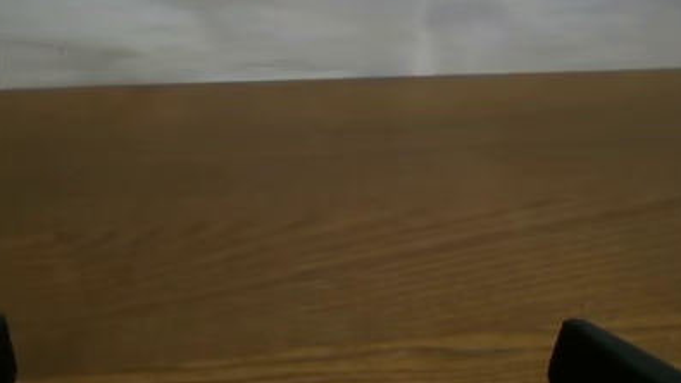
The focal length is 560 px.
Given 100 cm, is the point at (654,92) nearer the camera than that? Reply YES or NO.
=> YES
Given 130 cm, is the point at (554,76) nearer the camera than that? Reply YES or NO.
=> YES
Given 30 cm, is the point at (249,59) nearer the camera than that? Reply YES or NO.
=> NO
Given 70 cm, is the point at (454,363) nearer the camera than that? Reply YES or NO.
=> YES
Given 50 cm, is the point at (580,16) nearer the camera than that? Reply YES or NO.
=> NO
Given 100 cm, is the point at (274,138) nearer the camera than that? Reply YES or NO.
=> YES
